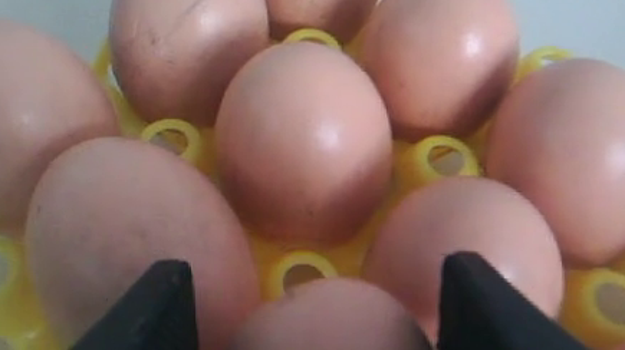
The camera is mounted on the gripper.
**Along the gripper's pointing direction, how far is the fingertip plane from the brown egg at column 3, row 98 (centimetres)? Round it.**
Approx. 4 centimetres

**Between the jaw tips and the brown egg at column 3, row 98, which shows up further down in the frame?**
The jaw tips

